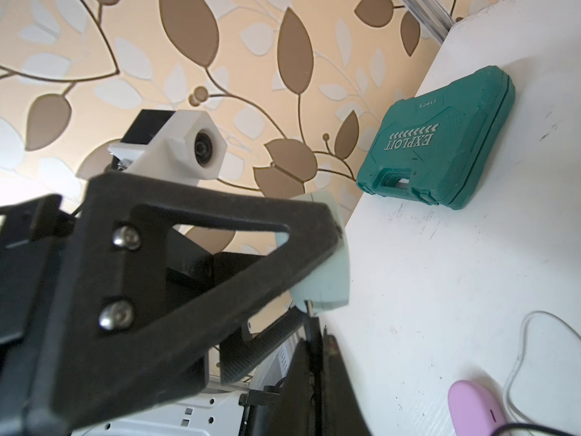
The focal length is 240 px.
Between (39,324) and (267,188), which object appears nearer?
(39,324)

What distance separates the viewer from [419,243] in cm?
36.6

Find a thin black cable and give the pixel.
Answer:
(311, 321)

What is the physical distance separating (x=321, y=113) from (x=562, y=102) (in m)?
0.408

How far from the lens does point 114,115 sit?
489mm

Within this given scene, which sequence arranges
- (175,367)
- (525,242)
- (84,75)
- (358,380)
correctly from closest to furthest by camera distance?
(175,367) → (525,242) → (358,380) → (84,75)

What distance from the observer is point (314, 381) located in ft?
0.255

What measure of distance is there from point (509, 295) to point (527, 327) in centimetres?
3.1

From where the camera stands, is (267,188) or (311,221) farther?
(267,188)

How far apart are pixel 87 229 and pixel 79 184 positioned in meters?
0.563

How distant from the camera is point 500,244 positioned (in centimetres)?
26.2

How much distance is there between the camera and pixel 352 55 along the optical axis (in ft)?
1.794

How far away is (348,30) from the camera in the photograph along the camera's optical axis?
1.745 ft

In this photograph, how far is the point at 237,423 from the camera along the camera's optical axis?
32.3 cm

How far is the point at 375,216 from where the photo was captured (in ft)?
1.622

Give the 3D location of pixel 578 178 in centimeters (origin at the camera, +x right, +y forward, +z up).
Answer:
(29.0, 21.8, 3.7)

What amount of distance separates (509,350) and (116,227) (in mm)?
323

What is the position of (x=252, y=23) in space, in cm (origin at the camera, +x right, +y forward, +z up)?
(-7.4, 49.3, 36.4)
